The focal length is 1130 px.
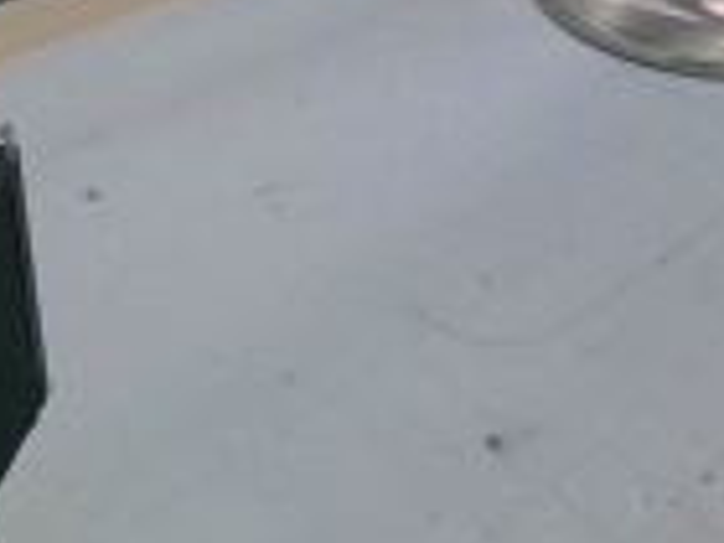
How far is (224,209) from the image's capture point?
35.8cm

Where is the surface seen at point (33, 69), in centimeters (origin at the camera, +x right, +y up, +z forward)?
(-12.1, 7.5, 41.9)

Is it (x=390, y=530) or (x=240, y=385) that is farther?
(x=240, y=385)

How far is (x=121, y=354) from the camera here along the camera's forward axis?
0.313 m

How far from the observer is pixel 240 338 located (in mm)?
316

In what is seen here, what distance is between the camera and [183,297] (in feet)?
1.081

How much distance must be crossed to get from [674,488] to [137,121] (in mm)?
221

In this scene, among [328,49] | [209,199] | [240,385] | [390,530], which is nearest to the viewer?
[390,530]

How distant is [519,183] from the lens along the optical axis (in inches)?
14.41

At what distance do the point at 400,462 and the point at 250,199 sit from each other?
0.115 m

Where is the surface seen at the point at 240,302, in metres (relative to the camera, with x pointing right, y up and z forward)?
(-0.034, -0.008, 0.327)

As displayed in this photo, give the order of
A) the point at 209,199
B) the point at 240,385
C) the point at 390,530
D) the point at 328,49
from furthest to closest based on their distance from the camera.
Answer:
the point at 328,49, the point at 209,199, the point at 240,385, the point at 390,530

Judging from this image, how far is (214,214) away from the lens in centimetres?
35.7

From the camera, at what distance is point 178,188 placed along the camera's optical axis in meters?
0.366

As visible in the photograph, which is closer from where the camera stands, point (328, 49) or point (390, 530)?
point (390, 530)

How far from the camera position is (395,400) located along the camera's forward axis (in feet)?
0.980

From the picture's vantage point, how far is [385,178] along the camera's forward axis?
14.55 inches

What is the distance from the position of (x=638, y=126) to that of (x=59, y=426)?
21.8cm

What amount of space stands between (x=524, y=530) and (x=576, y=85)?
195 millimetres

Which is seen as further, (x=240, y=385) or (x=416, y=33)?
(x=416, y=33)

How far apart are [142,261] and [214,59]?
11.4 centimetres

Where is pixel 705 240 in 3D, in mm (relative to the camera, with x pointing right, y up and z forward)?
(107, 10, 345)

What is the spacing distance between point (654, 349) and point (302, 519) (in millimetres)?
108
